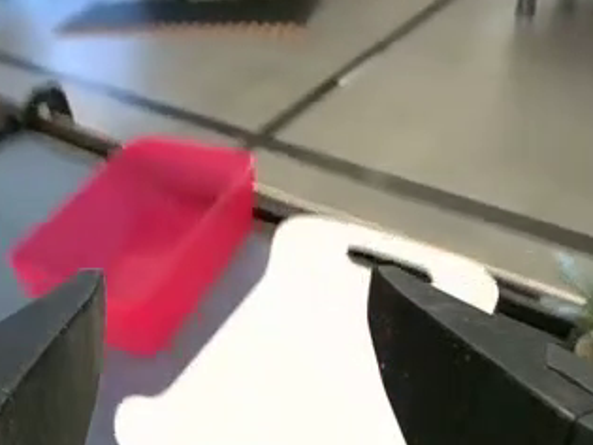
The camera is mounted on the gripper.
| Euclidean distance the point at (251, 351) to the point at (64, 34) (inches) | 129.7 |
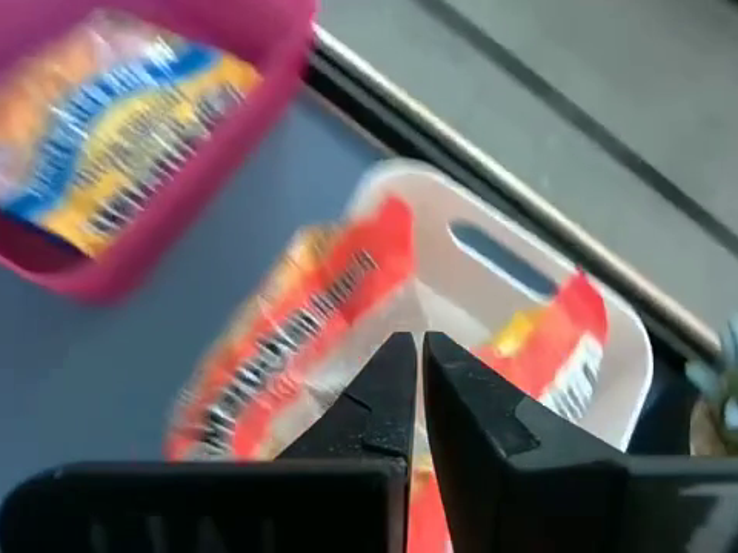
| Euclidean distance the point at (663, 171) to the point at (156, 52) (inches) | 64.7 |
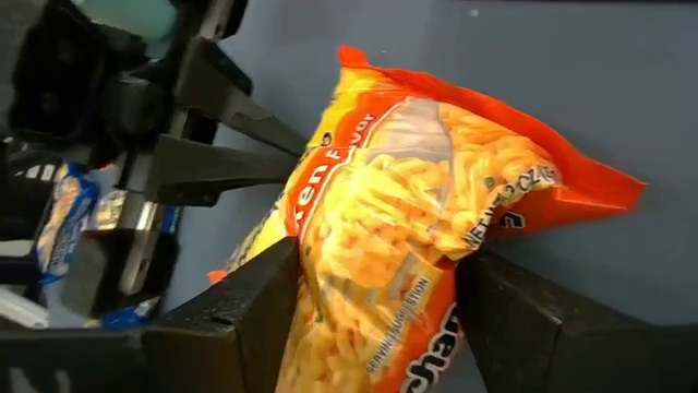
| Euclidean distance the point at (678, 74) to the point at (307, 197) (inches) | 4.3 |
